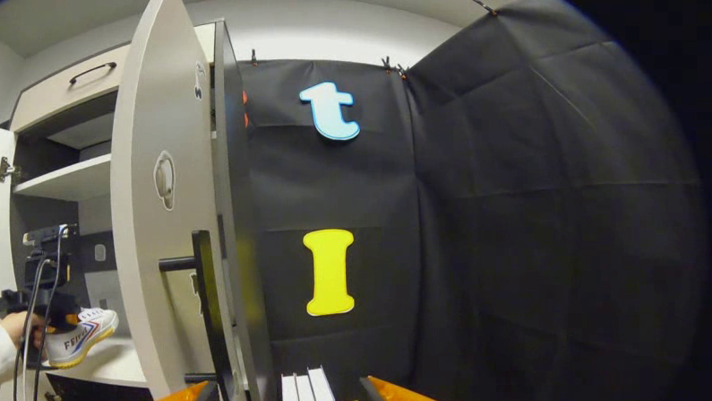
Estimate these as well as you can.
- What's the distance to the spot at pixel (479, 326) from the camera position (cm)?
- 82.7 cm
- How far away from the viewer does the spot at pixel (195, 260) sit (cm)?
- 15.1 cm
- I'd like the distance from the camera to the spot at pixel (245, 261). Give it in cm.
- 44.0 cm
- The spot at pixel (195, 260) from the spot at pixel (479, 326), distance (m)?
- 0.954 m
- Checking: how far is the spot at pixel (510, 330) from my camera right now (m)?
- 0.714 m
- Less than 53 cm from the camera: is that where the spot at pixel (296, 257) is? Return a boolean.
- False
